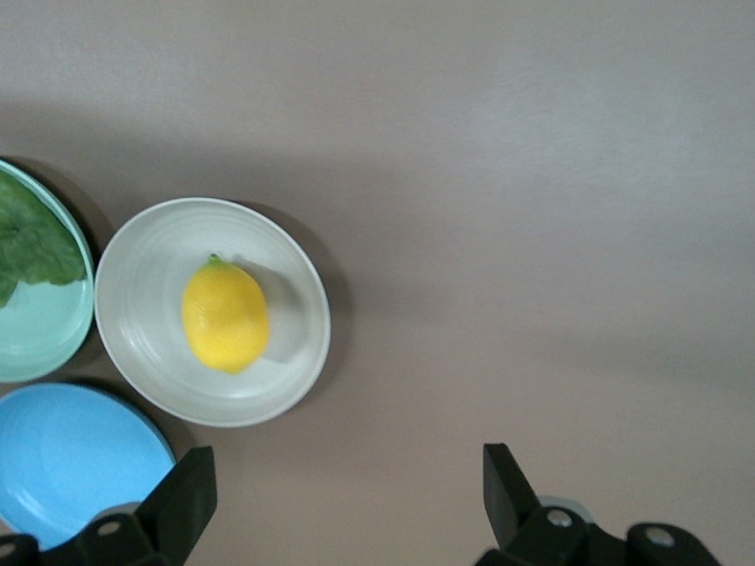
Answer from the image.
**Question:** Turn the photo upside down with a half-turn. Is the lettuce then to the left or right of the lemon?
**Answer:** right

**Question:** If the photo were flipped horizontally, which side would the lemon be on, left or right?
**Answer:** right

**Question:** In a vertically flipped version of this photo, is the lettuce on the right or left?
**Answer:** left

